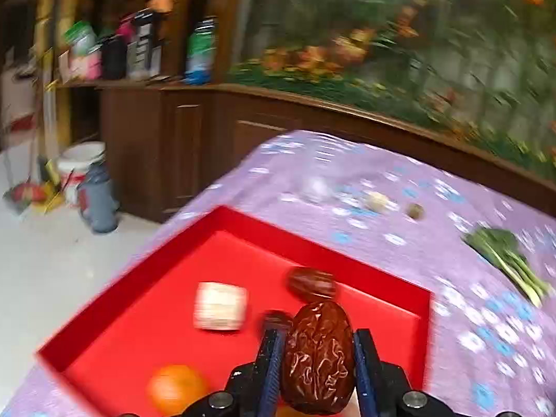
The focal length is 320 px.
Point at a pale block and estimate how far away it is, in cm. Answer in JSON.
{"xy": [220, 306], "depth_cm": 21.8}
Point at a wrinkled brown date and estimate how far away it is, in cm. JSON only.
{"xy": [318, 358], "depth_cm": 10.8}
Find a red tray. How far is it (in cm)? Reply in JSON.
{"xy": [236, 222], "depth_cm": 32.1}
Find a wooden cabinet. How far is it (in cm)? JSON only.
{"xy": [194, 139], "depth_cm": 137.4}
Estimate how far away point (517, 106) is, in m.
1.168
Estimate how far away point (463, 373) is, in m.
0.256
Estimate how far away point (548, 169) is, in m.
1.231
